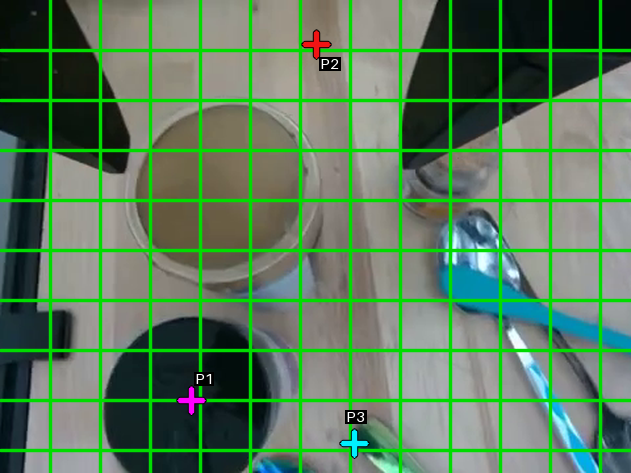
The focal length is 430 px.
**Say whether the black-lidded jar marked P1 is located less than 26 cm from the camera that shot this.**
Yes.

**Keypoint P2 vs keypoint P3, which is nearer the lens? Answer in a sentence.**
Keypoint P3 is closest.

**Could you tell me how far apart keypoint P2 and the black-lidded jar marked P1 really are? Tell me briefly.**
Looks like 23.1 cm.

